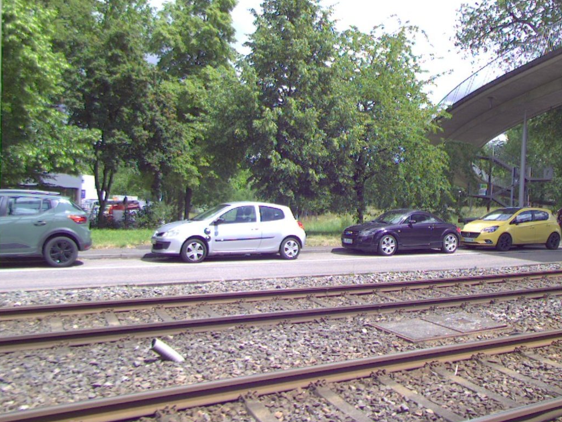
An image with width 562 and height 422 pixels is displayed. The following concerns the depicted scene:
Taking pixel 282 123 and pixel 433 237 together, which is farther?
pixel 282 123

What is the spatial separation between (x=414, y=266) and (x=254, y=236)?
417cm

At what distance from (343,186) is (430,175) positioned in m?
3.60

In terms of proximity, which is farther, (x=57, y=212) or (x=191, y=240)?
(x=191, y=240)

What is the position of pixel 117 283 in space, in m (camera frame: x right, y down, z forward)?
(-2.49, 1.07, 8.55)

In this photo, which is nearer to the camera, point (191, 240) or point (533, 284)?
point (533, 284)

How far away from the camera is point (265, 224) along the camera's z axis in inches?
551

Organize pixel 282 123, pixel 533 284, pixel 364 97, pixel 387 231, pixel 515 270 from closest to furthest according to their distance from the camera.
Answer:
pixel 533 284
pixel 515 270
pixel 387 231
pixel 282 123
pixel 364 97

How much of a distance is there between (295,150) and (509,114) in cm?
1375

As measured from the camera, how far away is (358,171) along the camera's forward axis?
68.5 ft

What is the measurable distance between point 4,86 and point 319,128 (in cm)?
899

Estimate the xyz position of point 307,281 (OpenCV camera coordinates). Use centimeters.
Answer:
(48, 119, 947)

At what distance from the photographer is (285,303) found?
7.99 m

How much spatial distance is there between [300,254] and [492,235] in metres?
7.07

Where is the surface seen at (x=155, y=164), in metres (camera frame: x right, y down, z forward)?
(-6.07, -2.20, 26.95)

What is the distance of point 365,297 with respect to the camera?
870 cm

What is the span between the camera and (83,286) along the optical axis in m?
8.38

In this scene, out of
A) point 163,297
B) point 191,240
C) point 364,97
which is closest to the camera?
point 163,297

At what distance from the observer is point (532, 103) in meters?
23.6

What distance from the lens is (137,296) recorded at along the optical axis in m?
7.98

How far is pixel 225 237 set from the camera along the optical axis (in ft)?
44.4

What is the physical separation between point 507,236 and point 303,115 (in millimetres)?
7958

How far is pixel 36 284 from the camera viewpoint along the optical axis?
9.01m
